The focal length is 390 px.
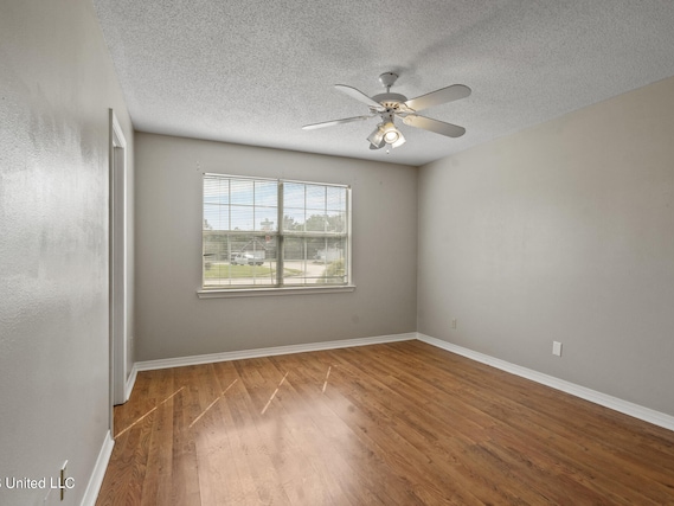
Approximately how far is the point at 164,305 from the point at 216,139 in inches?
76.7

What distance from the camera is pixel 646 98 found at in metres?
2.95

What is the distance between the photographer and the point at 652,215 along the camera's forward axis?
2914mm

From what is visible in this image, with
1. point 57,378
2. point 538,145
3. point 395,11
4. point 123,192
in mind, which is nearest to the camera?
point 57,378

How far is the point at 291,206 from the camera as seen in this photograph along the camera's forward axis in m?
4.99

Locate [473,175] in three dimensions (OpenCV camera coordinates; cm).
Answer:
(168, -95, 471)

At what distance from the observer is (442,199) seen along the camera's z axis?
5.24 metres

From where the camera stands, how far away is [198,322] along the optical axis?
446cm

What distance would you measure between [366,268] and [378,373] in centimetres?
171

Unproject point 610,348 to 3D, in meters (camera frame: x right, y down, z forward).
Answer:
(2.29, 0.80, 3.17)

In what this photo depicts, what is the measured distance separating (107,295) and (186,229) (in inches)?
80.9

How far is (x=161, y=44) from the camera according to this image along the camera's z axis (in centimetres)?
250

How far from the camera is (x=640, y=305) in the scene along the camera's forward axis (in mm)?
2976

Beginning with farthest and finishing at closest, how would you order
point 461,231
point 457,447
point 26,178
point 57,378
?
point 461,231 > point 457,447 > point 57,378 > point 26,178

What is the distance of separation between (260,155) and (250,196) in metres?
0.51

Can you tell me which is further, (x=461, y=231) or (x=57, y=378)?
(x=461, y=231)

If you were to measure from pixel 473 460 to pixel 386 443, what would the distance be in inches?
21.5

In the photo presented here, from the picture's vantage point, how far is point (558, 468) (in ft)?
7.36

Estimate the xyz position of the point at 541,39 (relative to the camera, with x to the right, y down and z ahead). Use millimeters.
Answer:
(1259, -1309, 2341)

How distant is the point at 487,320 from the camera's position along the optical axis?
4.45 m

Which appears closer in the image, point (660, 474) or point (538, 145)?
point (660, 474)

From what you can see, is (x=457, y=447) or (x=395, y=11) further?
(x=457, y=447)

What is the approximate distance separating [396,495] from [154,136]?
13.5 ft
